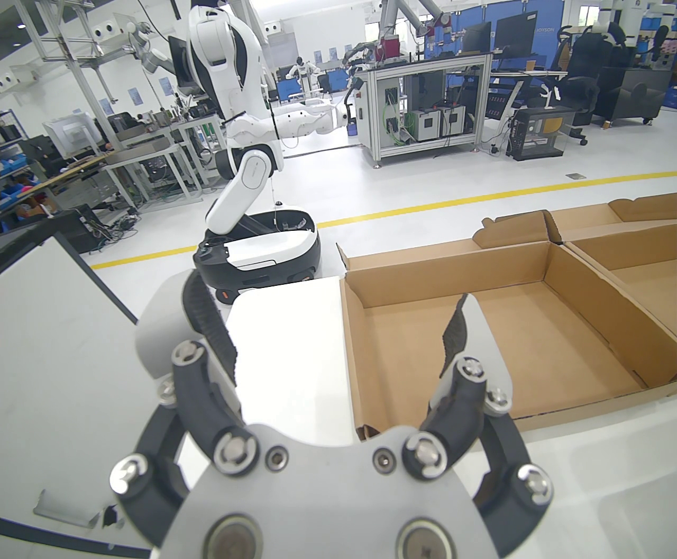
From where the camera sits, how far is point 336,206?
239.0 cm

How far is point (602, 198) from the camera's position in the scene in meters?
1.769

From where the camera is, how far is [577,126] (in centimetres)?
274.5

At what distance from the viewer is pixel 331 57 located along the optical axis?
4323 millimetres

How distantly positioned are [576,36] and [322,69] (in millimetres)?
3759

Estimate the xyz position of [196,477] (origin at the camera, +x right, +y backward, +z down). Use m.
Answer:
(-0.143, -0.259, 0.209)

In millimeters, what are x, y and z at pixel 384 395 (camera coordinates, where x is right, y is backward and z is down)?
(65, -296, 133)

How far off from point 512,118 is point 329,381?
3.306 m

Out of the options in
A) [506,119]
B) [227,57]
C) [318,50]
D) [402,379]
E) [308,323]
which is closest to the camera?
[402,379]

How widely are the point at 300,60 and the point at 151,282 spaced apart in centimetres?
456.3

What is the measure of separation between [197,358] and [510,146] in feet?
11.295

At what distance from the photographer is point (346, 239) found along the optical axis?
194.6 centimetres

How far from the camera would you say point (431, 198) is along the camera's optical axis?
7.168 ft

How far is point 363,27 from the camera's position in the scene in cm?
403.9

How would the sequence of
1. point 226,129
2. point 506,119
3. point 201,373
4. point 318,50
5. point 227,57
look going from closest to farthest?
point 201,373 → point 227,57 → point 226,129 → point 506,119 → point 318,50

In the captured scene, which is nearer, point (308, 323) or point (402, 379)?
point (402, 379)

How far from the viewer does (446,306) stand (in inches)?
15.08

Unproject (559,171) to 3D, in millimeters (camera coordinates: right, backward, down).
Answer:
(2096, -2174, -1010)

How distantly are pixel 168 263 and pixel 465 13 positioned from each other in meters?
4.272

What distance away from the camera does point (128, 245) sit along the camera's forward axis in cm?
264.3

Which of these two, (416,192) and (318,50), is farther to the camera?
(318,50)

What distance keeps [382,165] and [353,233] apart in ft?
4.750

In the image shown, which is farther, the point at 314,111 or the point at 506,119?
the point at 506,119
